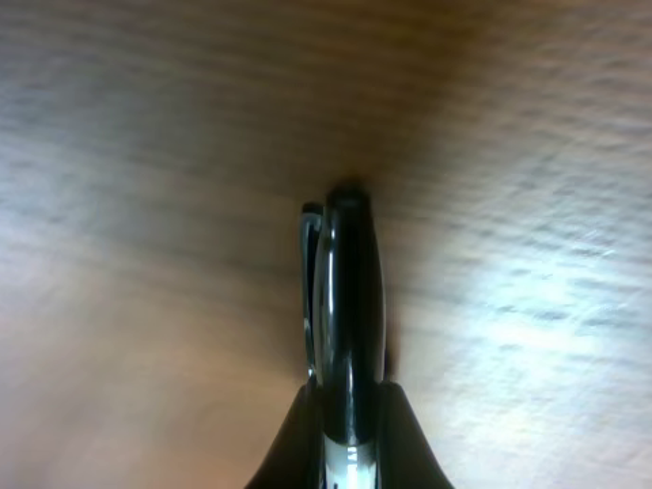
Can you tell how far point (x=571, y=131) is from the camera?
65 mm from the camera.
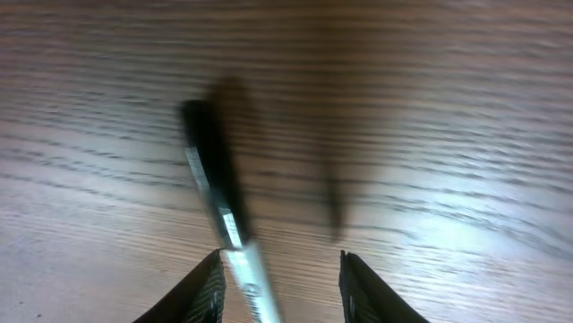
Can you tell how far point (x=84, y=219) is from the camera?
130 mm from the camera.
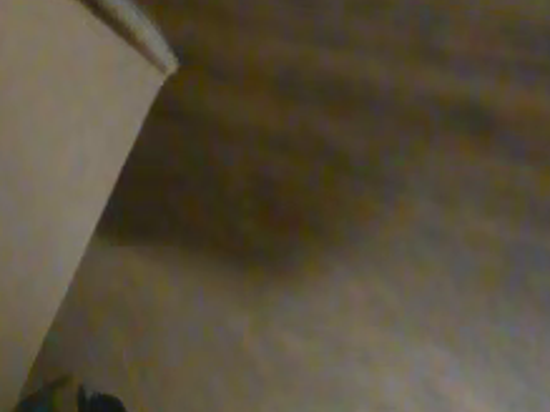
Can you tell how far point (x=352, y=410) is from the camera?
111 mm from the camera.
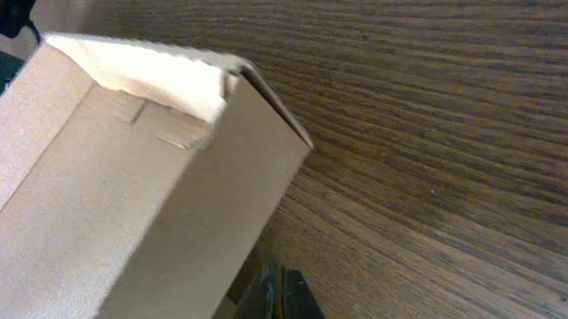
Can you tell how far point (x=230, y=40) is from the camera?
157 mm from the camera.
